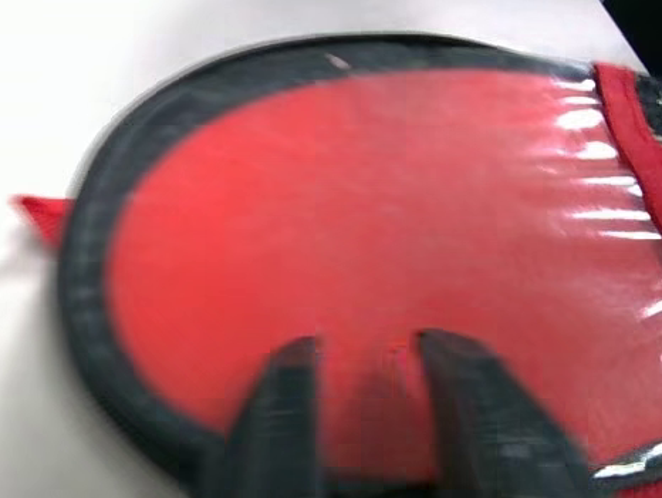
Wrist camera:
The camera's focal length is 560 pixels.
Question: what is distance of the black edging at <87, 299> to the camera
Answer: 12.6 centimetres

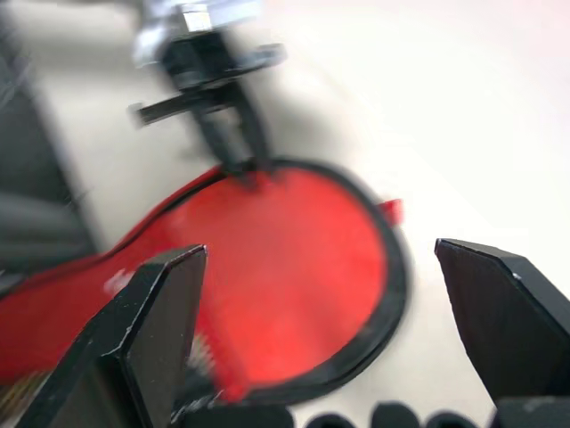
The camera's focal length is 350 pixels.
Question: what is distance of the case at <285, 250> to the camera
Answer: 24.5 centimetres

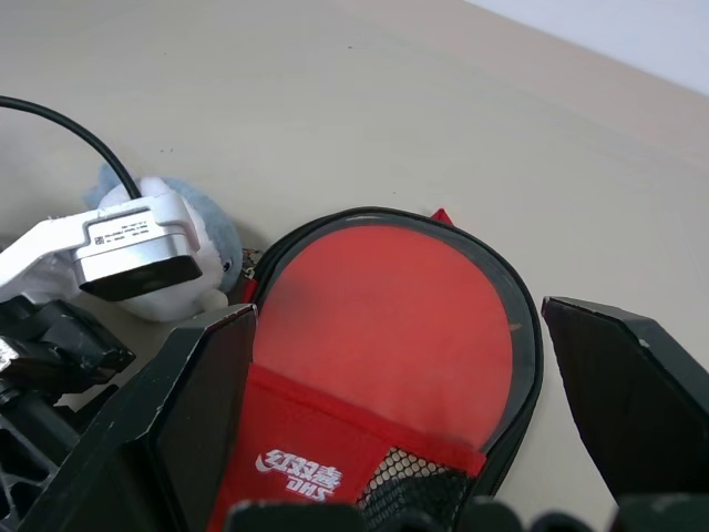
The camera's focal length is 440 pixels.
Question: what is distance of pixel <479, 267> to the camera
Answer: 28.4 centimetres

